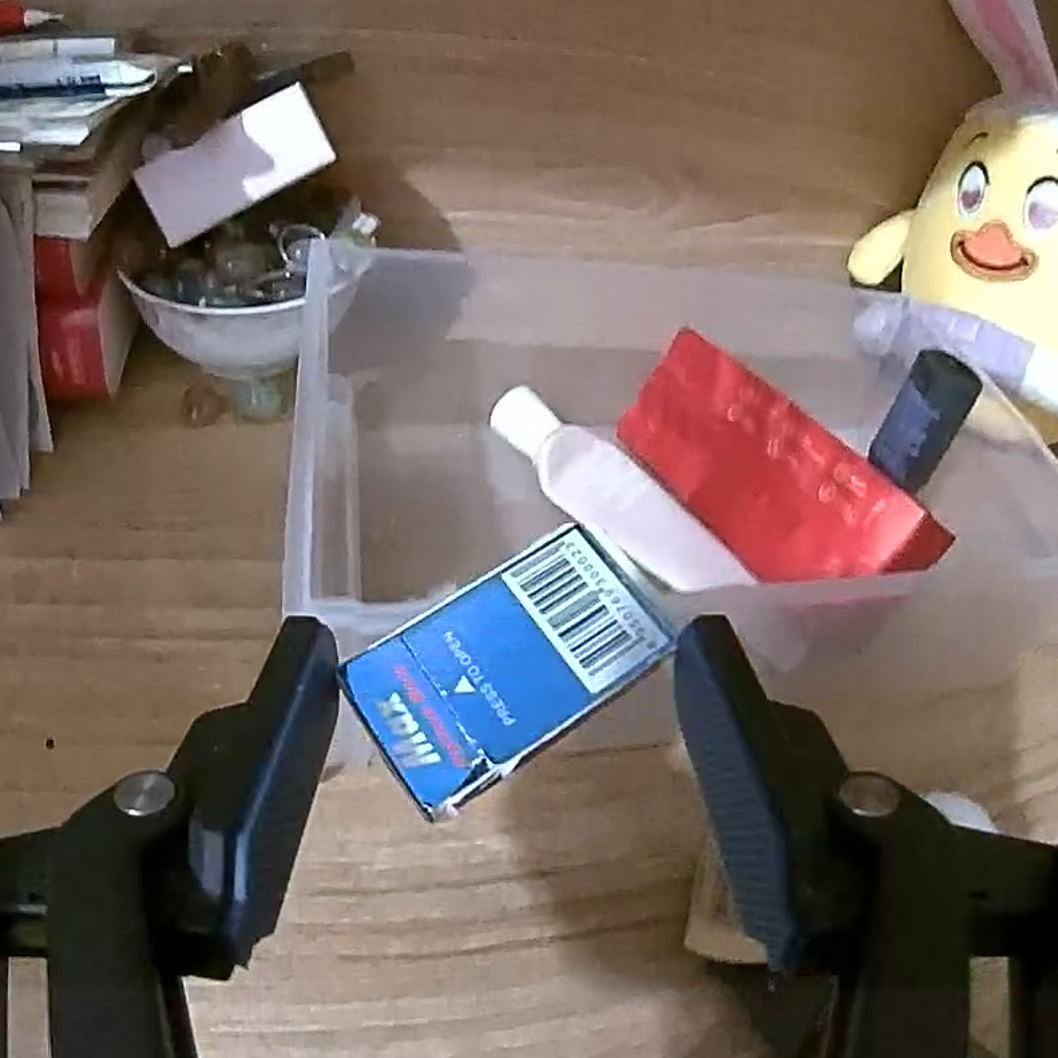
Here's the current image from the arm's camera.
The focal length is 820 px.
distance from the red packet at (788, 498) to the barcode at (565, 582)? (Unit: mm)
168 millimetres
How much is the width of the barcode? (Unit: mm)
15 millimetres
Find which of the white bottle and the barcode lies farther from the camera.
The white bottle
